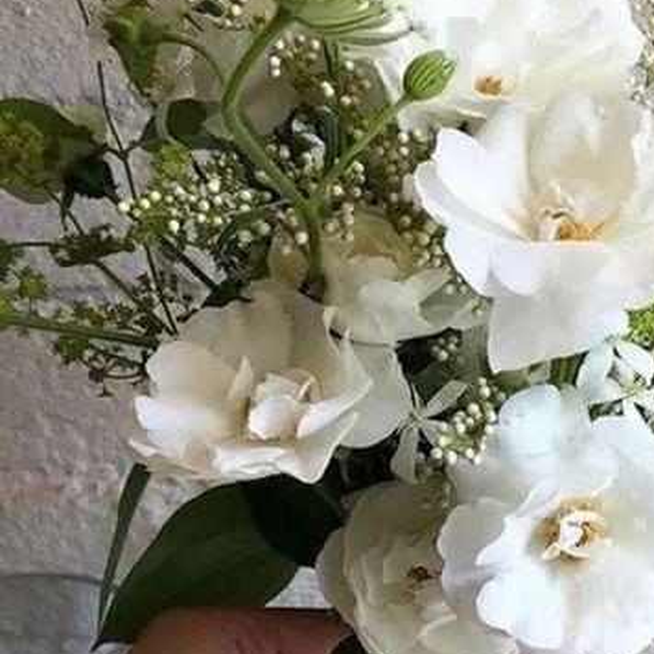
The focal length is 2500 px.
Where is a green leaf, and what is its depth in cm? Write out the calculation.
Pixel: (199, 566)
Endpoints: (100, 625), (260, 533)
Span in pixels = sqrt((260 - 100)^2 + (625 - 533)^2) = 185 px
Physical span ≈ 4.7 cm
Depth = focal length * physical span / span in pixels = 2500 * 4.7 / 185 = 63.5 cm
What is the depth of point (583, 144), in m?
0.52
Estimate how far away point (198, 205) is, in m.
0.54
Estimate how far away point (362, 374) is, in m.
0.53
